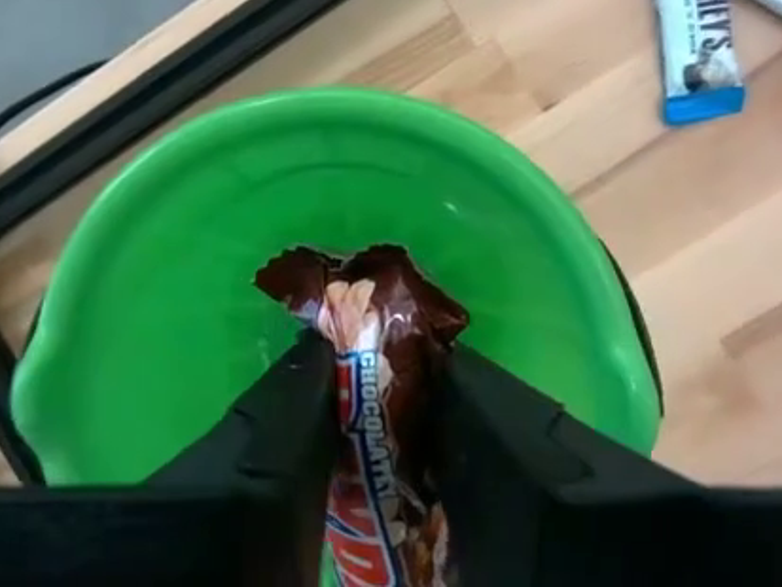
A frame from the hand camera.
[request] Should the end effector go left or right so it's aligned with the round green basket @ (167, 266)? Answer in a sentence.
[reply] Compared with the jaws, the round green basket @ (167, 266) is off to the left.
[request] offset fingertips→the glossy brown candy @ (364, 351), gripper frame, all three axes
In m, please. Answer in a sentence.
[reply] Measured from the fingertips in the gripper frame, the glossy brown candy @ (364, 351) lies 0.004 meters left, 0.010 meters up and 0.015 meters back.
[request] How far does the hand need to go straight ahead to be even with the round green basket @ (167, 266)? In m, please. Answer in a sentence.
[reply] Measured along the approach axis, the fingertips are short of the round green basket @ (167, 266) by 0.099 meters.
